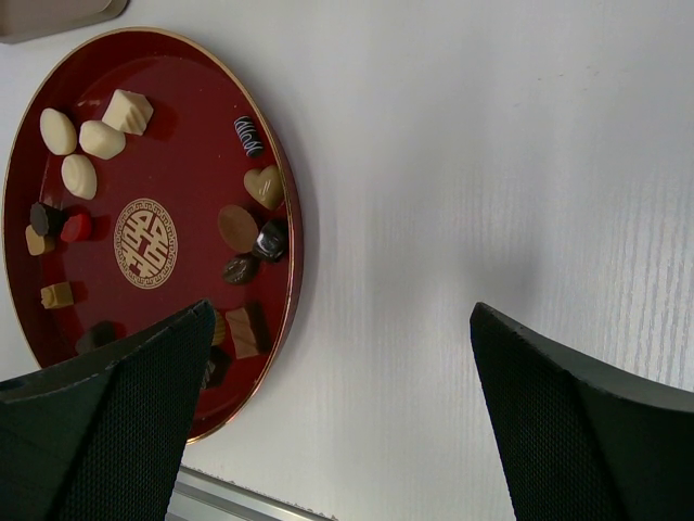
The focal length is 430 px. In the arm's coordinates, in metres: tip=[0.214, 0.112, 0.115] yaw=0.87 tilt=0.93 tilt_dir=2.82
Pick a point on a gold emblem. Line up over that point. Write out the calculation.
Gold emblem: pixel (145, 244)
Going straight down, the gripper lands at: (423, 286)
Error right in the image: about -0.218 m
Error up in the image: about 0.023 m
Image right, in the arm's axes = (cos(yaw), sin(yaw)) = (cos(0.87), sin(0.87)) = (0.645, 0.764)
Image up, in the arm's axes = (-sin(yaw), cos(yaw)) = (-0.764, 0.645)
Move = error right * image right + error up * image up = -0.218 * (0.645, 0.764) + 0.023 * (-0.764, 0.645) = (-0.158, -0.152) m
New position = tip + move = (0.214, 0.112) + (-0.158, -0.152) = (0.056, -0.040) m
Length of the move = sqrt((-0.158)^2 + (-0.152)^2) = 0.219 m
Lined up before moving (within 0.02 m)? 0.219 >= 0.02, so no
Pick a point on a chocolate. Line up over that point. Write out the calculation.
Chocolate: pixel (240, 271)
Going straight down, the gripper lands at: (423, 286)
Error right in the image: about -0.118 m
Error up in the image: about 0.005 m
Image right, in the arm's axes = (cos(yaw), sin(yaw)) = (cos(0.87), sin(0.87)) = (0.645, 0.764)
Image up, in the arm's axes = (-sin(yaw), cos(yaw)) = (-0.764, 0.645)
Move = error right * image right + error up * image up = -0.118 * (0.645, 0.764) + 0.005 * (-0.764, 0.645) = (-0.080, -0.087) m
New position = tip + move = (0.214, 0.112) + (-0.080, -0.087) = (0.134, 0.025) m
Length of the move = sqrt((-0.080)^2 + (-0.087)^2) = 0.118 m
Lined up before moving (within 0.02 m)? 0.118 >= 0.02, so no
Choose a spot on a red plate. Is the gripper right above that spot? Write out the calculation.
Red plate: pixel (189, 163)
Going straight down, the gripper lands at: (423, 286)
Error right in the image: about -0.171 m
Error up in the image: about 0.081 m
Image right, in the arm's axes = (cos(yaw), sin(yaw)) = (cos(0.87), sin(0.87)) = (0.645, 0.764)
Image up, in the arm's axes = (-sin(yaw), cos(yaw)) = (-0.764, 0.645)
Move = error right * image right + error up * image up = -0.171 * (0.645, 0.764) + 0.081 * (-0.764, 0.645) = (-0.172, -0.078) m
New position = tip + move = (0.214, 0.112) + (-0.172, -0.078) = (0.042, 0.034) m
Length of the move = sqrt((-0.172)^2 + (-0.078)^2) = 0.189 m
Lined up (within 0.02 m)? 0.189 >= 0.02, so no
